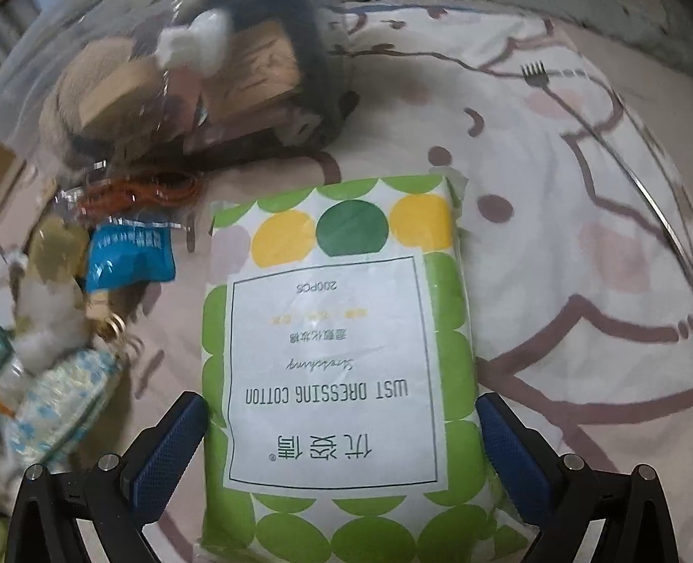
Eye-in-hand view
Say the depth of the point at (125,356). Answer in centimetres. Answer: approx. 16.0 centimetres
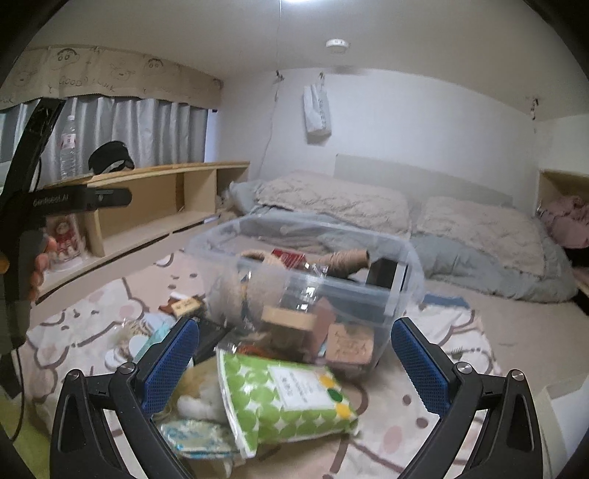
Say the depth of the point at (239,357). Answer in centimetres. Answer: approx. 25.9 centimetres
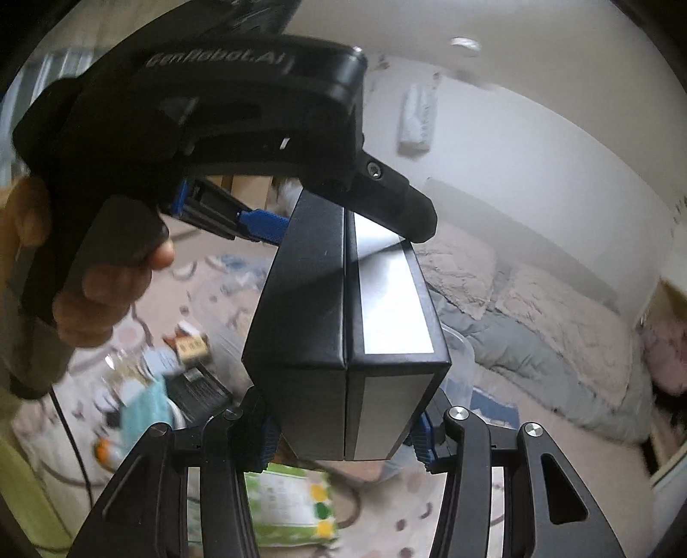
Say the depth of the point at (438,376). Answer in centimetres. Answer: approx. 5.9 centimetres
